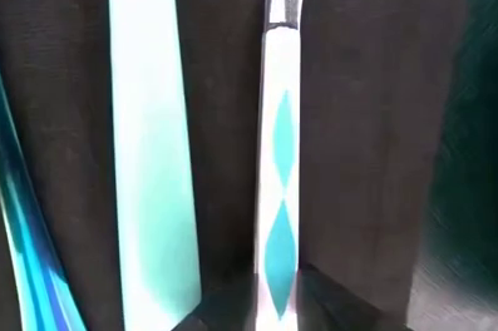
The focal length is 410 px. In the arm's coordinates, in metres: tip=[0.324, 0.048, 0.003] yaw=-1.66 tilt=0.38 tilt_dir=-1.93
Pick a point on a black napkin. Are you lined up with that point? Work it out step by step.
Black napkin: pixel (389, 146)
Going straight down, the gripper lands at: (269, 269)
Offset right in the picture ~ 0.035 m
Offset up in the picture ~ 0.032 m
Picture right, in the arm's axes = (cos(yaw), sin(yaw)) = (cos(-1.66), sin(-1.66)) = (-0.089, -0.996)
Picture up, in the arm's axes = (-sin(yaw), cos(yaw)) = (0.996, -0.089)
Move = offset right * picture right + offset up * picture up = 0.035 * (-0.089, -0.996) + 0.032 * (0.996, -0.089) = (0.029, -0.038) m
Target = tip + move = (0.324, 0.048) + (0.029, -0.038) = (0.353, 0.010) m
Length of the move = sqrt(0.029**2 + (-0.038)**2) = 0.048 m
Lined up (within 0.02 m)? 0.048 >= 0.02, so no
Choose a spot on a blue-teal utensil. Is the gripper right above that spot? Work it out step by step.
Blue-teal utensil: pixel (3, 197)
Going straight down, the gripper lands at: (269, 269)
Offset right in the picture ~ -0.061 m
Offset up in the picture ~ 0.032 m
Picture right, in the arm's axes = (cos(yaw), sin(yaw)) = (cos(-1.66), sin(-1.66)) = (-0.089, -0.996)
Picture up, in the arm's axes = (-sin(yaw), cos(yaw)) = (0.996, -0.089)
Move = offset right * picture right + offset up * picture up = -0.061 * (-0.089, -0.996) + 0.032 * (0.996, -0.089) = (0.037, 0.058) m
Target = tip + move = (0.324, 0.048) + (0.037, 0.058) = (0.361, 0.106) m
Length of the move = sqrt(0.037**2 + 0.058**2) = 0.069 m
Lined up (within 0.02 m)? 0.069 >= 0.02, so no
